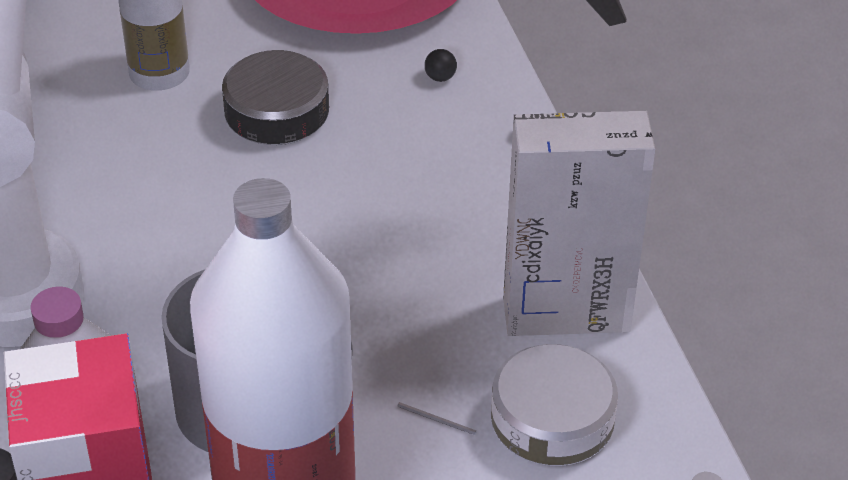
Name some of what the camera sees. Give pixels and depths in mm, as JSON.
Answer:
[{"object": "can", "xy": [554, 404], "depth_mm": 1183}]

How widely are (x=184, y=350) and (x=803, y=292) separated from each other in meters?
1.575

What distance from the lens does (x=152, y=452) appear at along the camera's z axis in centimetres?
119.6

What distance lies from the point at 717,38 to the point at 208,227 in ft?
5.780

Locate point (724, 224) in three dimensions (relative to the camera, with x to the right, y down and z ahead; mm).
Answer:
(448, -23, 2641)

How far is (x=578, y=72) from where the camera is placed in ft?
9.470

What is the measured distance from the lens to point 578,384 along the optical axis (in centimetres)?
119.5

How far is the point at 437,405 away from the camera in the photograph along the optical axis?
122.7 centimetres

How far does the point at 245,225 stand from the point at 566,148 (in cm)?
29.8

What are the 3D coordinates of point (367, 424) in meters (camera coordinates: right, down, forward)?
(-0.039, 0.127, 1.214)

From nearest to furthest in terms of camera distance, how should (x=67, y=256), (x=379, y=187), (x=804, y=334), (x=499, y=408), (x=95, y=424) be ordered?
(x=95, y=424)
(x=499, y=408)
(x=67, y=256)
(x=379, y=187)
(x=804, y=334)

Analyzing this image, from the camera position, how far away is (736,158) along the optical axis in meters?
2.743

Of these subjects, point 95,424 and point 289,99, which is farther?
point 289,99

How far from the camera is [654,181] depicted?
2.705m

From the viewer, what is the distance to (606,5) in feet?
3.810

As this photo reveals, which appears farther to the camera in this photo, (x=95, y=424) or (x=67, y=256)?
(x=67, y=256)

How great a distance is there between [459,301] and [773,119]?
1619mm

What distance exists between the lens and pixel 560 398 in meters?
1.187
